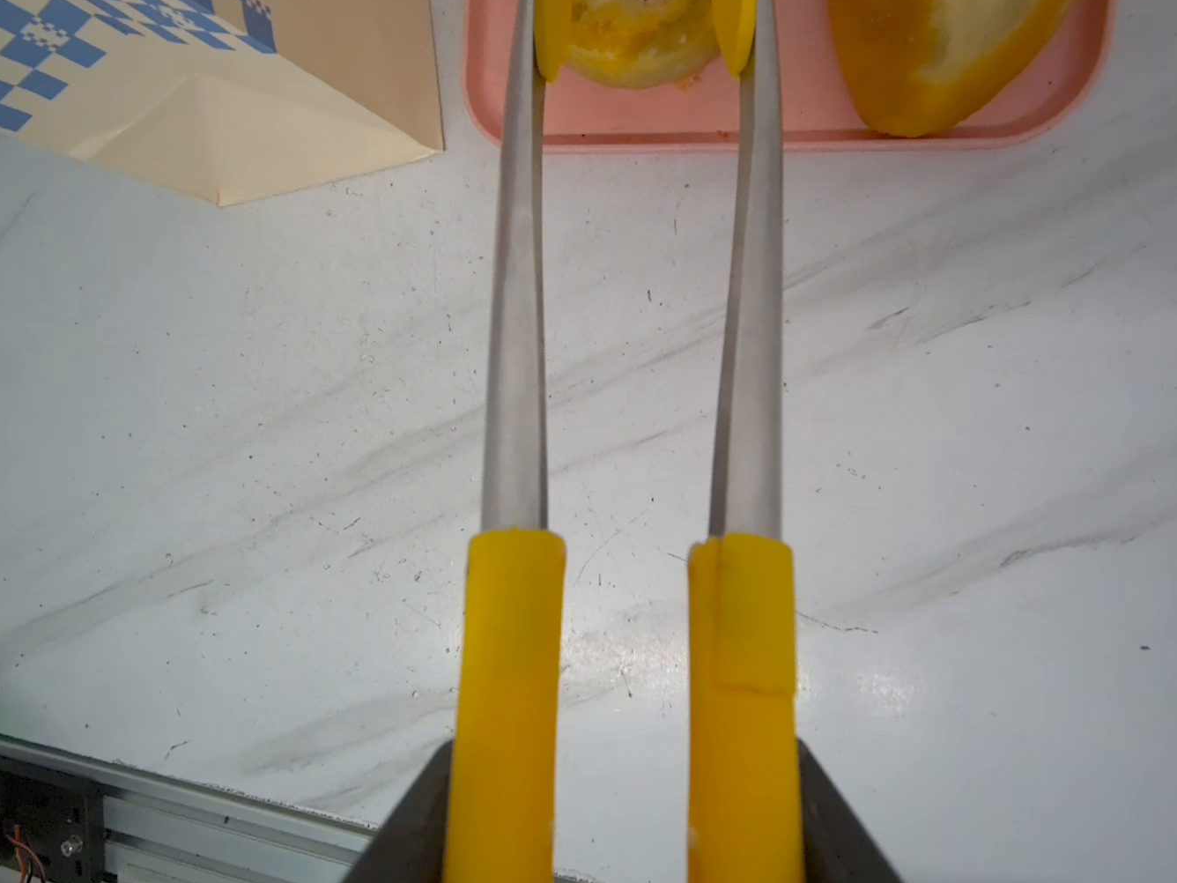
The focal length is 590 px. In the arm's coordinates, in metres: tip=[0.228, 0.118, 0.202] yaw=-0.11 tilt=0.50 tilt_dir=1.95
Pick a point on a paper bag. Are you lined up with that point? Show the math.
Paper bag: at (196, 45)
Spot straight below the gripper: (626, 771)
Offset right in the picture ≈ -0.181 m
Offset up in the picture ≈ 0.177 m
Picture right, in the arm's axes = (cos(yaw), sin(yaw)) = (cos(-0.11), sin(-0.11)) = (0.994, -0.110)
Picture up, in the arm's axes = (-sin(yaw), cos(yaw)) = (0.110, 0.994)
Move = offset right × picture right + offset up × picture up = -0.181 × (0.994, -0.110) + 0.177 × (0.110, 0.994) = (-0.160, 0.196) m
Goal = tip + move = (0.228, 0.118) + (-0.160, 0.196) = (0.068, 0.314) m
Distance to move = √((-0.160)² + 0.196²) = 0.253 m
Lined up (within 0.02 m)? 0.253 ≥ 0.02, so no
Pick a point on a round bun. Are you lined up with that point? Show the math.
Round bun: at (637, 41)
Spot straight below the gripper: (626, 771)
Offset right in the picture ≈ -0.034 m
Offset up in the picture ≈ 0.196 m
Picture right, in the arm's axes = (cos(yaw), sin(yaw)) = (cos(-0.11), sin(-0.11)) = (0.994, -0.110)
Picture up, in the arm's axes = (-sin(yaw), cos(yaw)) = (0.110, 0.994)
Move = offset right × picture right + offset up × picture up = -0.034 × (0.994, -0.110) + 0.196 × (0.110, 0.994) = (-0.012, 0.199) m
Goal = tip + move = (0.228, 0.118) + (-0.012, 0.199) = (0.216, 0.317) m
Distance to move = √((-0.012)² + 0.199²) = 0.199 m
Lined up (within 0.02 m)? 0.199 ≥ 0.02, so no
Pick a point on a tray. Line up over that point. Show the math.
Tray: at (684, 115)
Spot straight below the gripper: (626, 771)
Offset right in the picture ≈ -0.020 m (measured in the arm's xy plane; from this camera angle, the point appears right of the landing spot)
Offset up in the picture ≈ 0.184 m
Picture right, in the arm's axes = (cos(yaw), sin(yaw)) = (cos(-0.11), sin(-0.11)) = (0.994, -0.110)
Picture up, in the arm's axes = (-sin(yaw), cos(yaw)) = (0.110, 0.994)
Move = offset right × picture right + offset up × picture up = -0.020 × (0.994, -0.110) + 0.184 × (0.110, 0.994) = (0.000, 0.185) m
Goal = tip + move = (0.228, 0.118) + (0.000, 0.185) = (0.228, 0.303) m
Distance to move = √(0.000² + 0.185²) = 0.185 m
Lined up before moving (within 0.02 m)? 0.185 ≥ 0.02, so no
